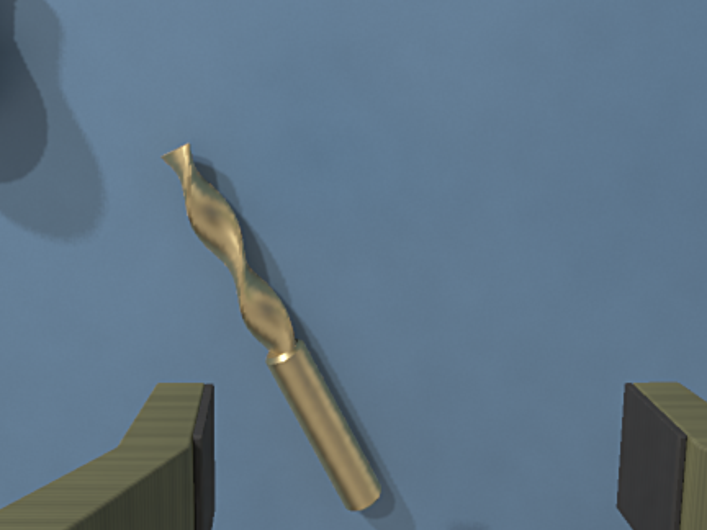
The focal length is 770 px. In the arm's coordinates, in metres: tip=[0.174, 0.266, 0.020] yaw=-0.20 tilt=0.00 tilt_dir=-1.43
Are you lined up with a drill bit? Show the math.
Drill bit: at (279, 341)
Spot straight below the gripper: (353, 256)
Offset right in the image ≈ -0.021 m
Offset up in the image ≈ -0.023 m
Image right, in the arm's axes = (cos(yaw), sin(yaw)) = (cos(-0.20), sin(-0.20)) = (0.980, -0.199)
Image up, in the arm's axes = (-sin(yaw), cos(yaw)) = (0.199, 0.980)
Move = offset right × image right + offset up × image up = -0.021 × (0.980, -0.199) + (-0.023) × (0.199, 0.980) = (-0.025, -0.018) m
New position = tip + move = (0.174, 0.266) + (-0.025, -0.018) = (0.149, 0.248) m
Distance to move = √((-0.025)² + (-0.018)²) = 0.031 m
Lined up (within 0.02 m)? 0.031 ≥ 0.02, so no
